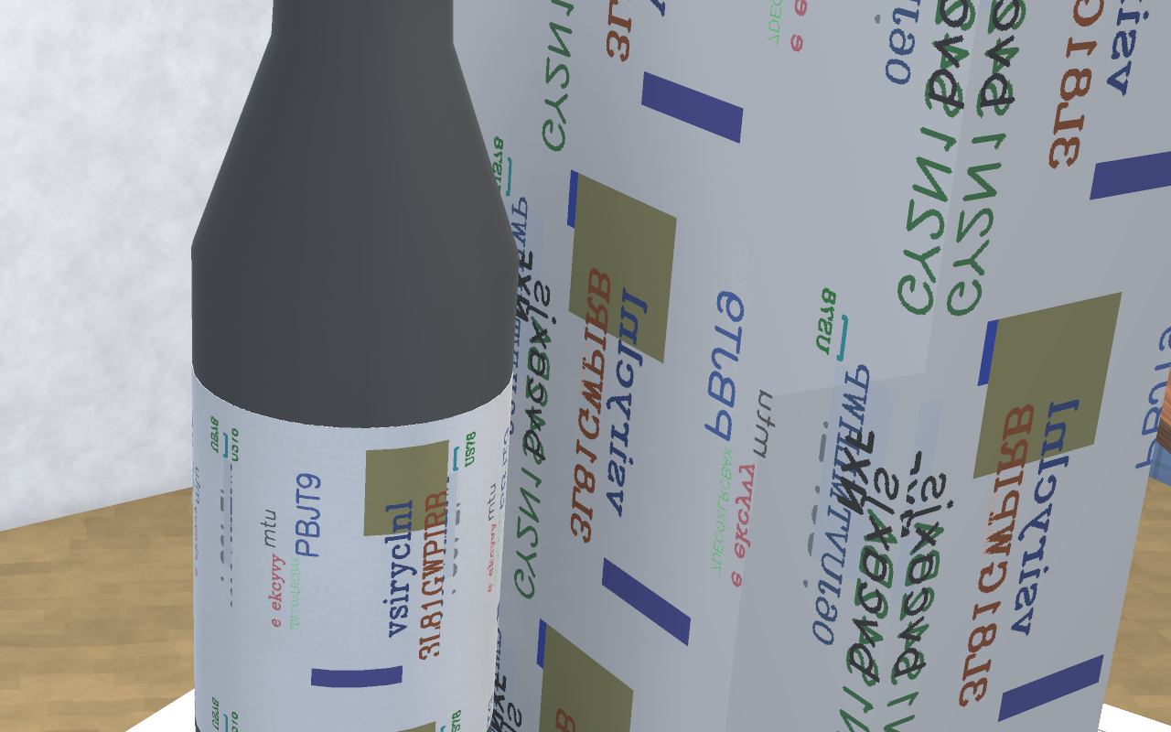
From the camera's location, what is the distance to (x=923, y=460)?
31.3 centimetres

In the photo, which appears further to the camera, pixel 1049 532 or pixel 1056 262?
pixel 1049 532

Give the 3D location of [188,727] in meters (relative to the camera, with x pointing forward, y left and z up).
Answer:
(0.448, 0.093, -0.085)

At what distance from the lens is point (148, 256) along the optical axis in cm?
339.8

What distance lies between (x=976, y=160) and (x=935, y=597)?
0.079 metres

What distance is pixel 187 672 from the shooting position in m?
3.012

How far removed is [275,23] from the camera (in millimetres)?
330

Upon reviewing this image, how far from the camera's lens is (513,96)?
1.270 ft

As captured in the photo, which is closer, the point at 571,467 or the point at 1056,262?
the point at 1056,262

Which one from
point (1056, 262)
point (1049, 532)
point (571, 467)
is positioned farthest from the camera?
point (571, 467)

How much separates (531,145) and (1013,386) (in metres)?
0.115

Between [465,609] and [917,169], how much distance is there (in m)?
0.123

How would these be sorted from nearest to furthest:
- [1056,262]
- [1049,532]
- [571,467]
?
[1056,262] → [1049,532] → [571,467]

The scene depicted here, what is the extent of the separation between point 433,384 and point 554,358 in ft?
0.194

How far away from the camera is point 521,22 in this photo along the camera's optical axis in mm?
380

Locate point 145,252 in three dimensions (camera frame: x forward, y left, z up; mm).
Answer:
(3390, 782, 202)

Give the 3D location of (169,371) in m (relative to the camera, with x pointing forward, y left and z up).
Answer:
(3.505, 0.763, -0.011)

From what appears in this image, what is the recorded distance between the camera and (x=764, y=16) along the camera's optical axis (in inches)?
12.67

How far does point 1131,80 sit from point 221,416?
167 mm

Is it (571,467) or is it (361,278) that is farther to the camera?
(571,467)

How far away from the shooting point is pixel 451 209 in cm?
33.2

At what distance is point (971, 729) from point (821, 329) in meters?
0.082

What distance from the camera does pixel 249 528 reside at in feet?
1.133
